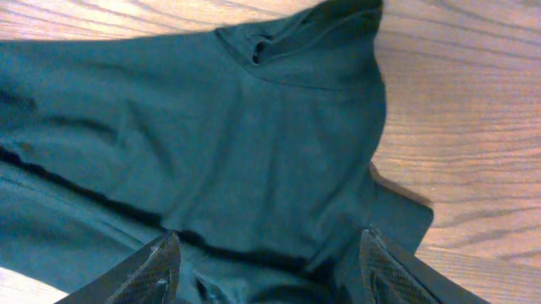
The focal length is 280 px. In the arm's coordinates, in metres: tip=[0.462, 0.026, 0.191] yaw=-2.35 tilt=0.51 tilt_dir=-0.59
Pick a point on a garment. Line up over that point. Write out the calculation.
Garment: at (199, 134)
Spot straight below the gripper: (287, 197)
Error right in the image ≈ -0.097 m
Error up in the image ≈ 0.067 m
Image right, in the arm's axes = (cos(yaw), sin(yaw)) = (cos(-2.35), sin(-2.35)) = (-0.703, -0.711)
Image up, in the arm's axes = (-sin(yaw), cos(yaw)) = (0.711, -0.703)
Move = error right × image right + error up × image up = -0.097 × (-0.703, -0.711) + 0.067 × (0.711, -0.703) = (0.116, 0.022) m
Target = tip + move = (0.462, 0.026) + (0.116, 0.022) = (0.578, 0.048) m
Length of the move = √(0.116² + 0.022²) = 0.118 m
Lined up before moving (within 0.02 m)? 0.118 ≥ 0.02, so no
